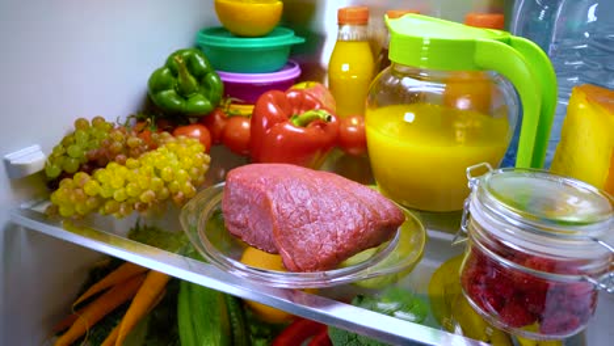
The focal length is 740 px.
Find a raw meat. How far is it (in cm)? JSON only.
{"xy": [306, 214], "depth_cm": 73.7}
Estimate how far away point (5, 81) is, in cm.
79.8
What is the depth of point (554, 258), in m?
0.631
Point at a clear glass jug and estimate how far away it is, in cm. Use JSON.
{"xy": [454, 109], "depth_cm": 83.0}
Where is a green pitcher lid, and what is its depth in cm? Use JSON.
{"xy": [436, 42], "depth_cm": 77.0}
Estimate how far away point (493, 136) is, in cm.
83.2
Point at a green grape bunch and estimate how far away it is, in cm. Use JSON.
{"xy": [135, 180], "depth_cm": 81.2}
